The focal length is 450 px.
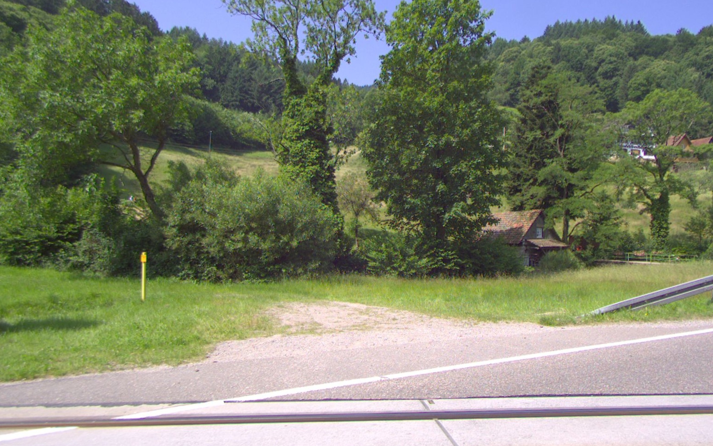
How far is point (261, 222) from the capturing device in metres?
18.9

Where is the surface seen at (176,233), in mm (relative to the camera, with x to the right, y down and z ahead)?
(-8967, 507, 22516)

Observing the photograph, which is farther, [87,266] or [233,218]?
[87,266]

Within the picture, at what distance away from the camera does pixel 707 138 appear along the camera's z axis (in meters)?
54.1

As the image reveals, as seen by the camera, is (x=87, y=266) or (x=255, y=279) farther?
(x=87, y=266)

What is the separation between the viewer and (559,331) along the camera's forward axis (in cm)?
712

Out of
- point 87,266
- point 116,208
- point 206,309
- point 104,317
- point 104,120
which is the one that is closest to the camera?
point 104,317

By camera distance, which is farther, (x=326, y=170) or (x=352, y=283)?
(x=326, y=170)

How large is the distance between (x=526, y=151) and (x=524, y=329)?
51253 mm

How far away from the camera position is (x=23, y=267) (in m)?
23.8

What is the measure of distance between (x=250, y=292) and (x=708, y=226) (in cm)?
6740

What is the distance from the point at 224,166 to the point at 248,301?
1249 centimetres

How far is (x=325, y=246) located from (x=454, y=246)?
11.4 meters

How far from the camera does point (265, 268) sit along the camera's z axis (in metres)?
19.2

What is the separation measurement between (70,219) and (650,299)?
2742 centimetres

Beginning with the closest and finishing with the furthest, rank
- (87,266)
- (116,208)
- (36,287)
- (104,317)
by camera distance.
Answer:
1. (104,317)
2. (36,287)
3. (87,266)
4. (116,208)

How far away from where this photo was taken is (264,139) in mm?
29439

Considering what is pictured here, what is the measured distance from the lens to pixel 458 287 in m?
20.2

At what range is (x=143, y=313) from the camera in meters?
9.20

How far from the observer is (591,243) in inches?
2221

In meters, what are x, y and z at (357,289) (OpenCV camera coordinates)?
(0.02, 2.40, 17.00)

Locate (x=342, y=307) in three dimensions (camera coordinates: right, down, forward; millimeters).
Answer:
(-332, 1889, 10538)

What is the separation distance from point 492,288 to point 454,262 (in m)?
8.33
